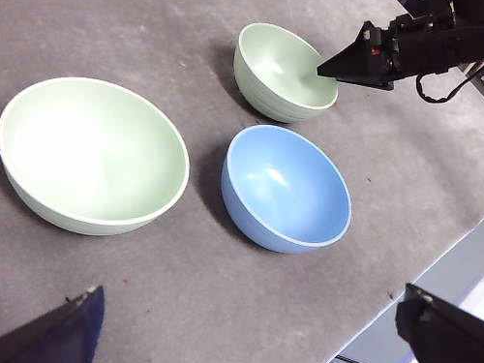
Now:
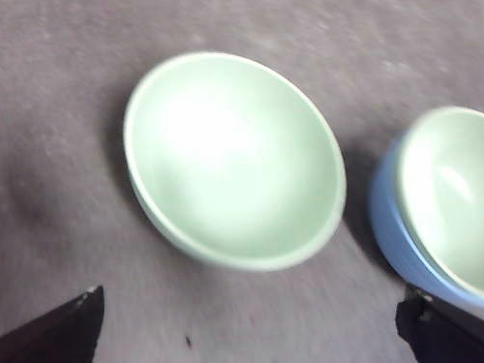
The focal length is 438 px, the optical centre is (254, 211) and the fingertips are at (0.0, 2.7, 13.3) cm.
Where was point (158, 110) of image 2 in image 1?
[26, 123]
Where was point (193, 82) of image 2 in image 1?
[54, 102]
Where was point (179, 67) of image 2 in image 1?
[39, 89]
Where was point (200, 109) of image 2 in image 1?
[65, 123]
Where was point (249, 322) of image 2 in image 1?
[122, 283]
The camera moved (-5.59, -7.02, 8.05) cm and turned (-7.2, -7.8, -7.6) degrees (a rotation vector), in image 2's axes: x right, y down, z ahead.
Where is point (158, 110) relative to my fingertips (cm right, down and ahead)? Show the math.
In image 1: (26, 123)
Lens distortion: small
Corrected for the turn = (26, 123) rotated by (7.2, 7.8, 7.6) degrees = (107, 46)
Disparity in y = 46 - 110 = -64 px
Pixels from centre = 46 - 211 = -165 px
Depth = (focal length * move down - pixels from centre * move ahead) / disparity = (438 * (-7.02) - (-165) * 8.05) / (-64) = (-3074.76 - (-1328.25)) / (-64) = -1746.51 / (-64) = 27.3 cm
Right of the camera = (x - centre x) * depth / focal length = (158 - 254) * 27.3 / 438 = -6.0 cm
Down from the camera = (y - centre y) * depth / focal length = (110 - 211) * 27.3 / 438 = -6.3 cm
Offset = (right, down, depth) - fingertips = (-6.0, -6.3, 27.3) - (0.0, 2.7, 13.3) = (-6.0, -9.0, 14.0) cm
Between the fingers? no
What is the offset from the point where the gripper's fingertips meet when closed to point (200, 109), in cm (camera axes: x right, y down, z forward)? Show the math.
In image 1: (65, 123)
Lens distortion: small
Corrected for the turn = (65, 123) rotated by (7.2, 7.8, 7.6) degrees = (143, 49)
Disparity in y = 49 - 109 = -60 px
Pixels from centre = 49 - 211 = -162 px
Depth = (focal length * move down - pixels from centre * move ahead) / disparity = (438 * (-7.02) - (-162) * 8.05) / (-60) = (-3074.76 - (-1304.1)) / (-60) = -1770.66 / (-60) = 29.5 cm
Right of the camera = (x - centre x) * depth / focal length = (200 - 254) * 29.5 / 438 = -3.6 cm
Down from the camera = (y - centre y) * depth / focal length = (109 - 211) * 29.5 / 438 = -6.9 cm
Offset = (right, down, depth) - fingertips = (-3.6, -6.9, 29.5) - (0.0, 2.7, 13.3) = (-3.6, -9.6, 16.2) cm
Between the fingers? no
